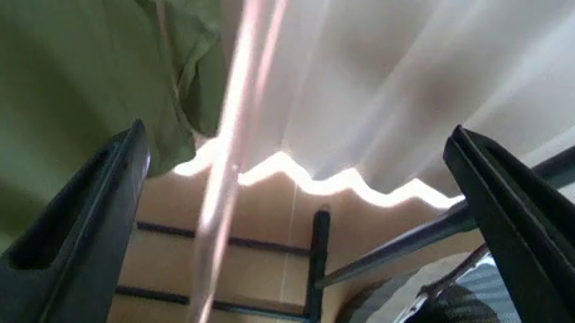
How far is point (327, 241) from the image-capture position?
42.56 inches

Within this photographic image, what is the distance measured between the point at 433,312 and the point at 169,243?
0.67m

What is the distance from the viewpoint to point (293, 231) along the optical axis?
1076mm

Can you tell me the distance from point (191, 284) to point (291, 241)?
0.895ft

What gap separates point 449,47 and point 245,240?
0.68 m

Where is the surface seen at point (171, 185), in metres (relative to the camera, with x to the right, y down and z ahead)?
(-0.296, 0.062, 1.035)

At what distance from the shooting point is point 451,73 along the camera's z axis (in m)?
0.66

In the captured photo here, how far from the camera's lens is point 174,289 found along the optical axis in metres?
0.99

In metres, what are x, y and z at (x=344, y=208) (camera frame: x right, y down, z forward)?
(0.154, 0.127, 1.113)

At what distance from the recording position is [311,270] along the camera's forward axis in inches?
41.18

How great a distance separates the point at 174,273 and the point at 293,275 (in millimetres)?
301

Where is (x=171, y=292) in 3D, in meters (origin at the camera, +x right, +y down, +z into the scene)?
(-0.284, 0.323, 0.990)

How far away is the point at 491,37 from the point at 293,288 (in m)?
0.73

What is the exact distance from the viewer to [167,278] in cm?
99.6

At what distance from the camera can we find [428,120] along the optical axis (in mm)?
816

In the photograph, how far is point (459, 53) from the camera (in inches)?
24.11

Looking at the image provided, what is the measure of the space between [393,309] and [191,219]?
0.54 m

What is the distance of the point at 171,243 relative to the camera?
1017mm
